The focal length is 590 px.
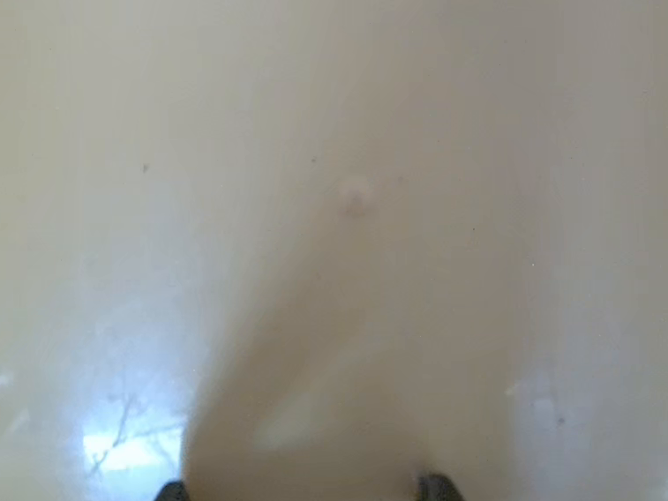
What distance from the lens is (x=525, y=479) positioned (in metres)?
0.101

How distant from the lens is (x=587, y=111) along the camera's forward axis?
0.268 ft

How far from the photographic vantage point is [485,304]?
0.301 ft

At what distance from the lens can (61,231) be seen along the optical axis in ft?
0.291

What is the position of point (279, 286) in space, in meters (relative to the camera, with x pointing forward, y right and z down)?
(0.090, -0.009, 0.005)

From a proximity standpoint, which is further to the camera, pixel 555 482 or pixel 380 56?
pixel 555 482

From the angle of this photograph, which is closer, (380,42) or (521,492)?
(380,42)

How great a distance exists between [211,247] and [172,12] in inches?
1.28

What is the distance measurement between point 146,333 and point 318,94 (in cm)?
4.4

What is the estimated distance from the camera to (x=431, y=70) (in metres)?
0.080

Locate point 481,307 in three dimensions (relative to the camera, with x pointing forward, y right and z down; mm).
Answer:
(92, 22, 7)

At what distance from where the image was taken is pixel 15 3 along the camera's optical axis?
0.077 metres

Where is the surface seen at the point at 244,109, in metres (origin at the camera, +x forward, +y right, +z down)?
(0.083, -0.013, -0.019)

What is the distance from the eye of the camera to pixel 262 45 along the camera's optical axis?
8.0 cm

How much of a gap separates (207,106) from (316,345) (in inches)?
1.47

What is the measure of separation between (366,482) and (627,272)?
5.0 cm

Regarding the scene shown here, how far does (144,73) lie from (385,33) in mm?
34

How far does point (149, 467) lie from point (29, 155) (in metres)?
0.051

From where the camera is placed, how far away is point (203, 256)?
0.295ft

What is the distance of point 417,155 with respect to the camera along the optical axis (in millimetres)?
84
